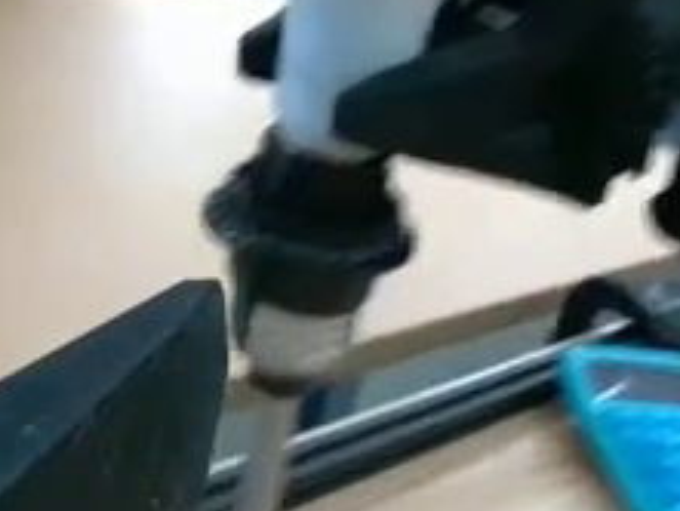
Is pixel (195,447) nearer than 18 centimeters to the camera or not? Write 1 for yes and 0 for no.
1
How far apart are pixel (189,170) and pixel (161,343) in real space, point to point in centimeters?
Approx. 69.1 centimeters.
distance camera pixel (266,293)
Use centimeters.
Approx. 24.0 centimeters.
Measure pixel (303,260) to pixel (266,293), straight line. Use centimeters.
Approx. 1.3 centimeters.
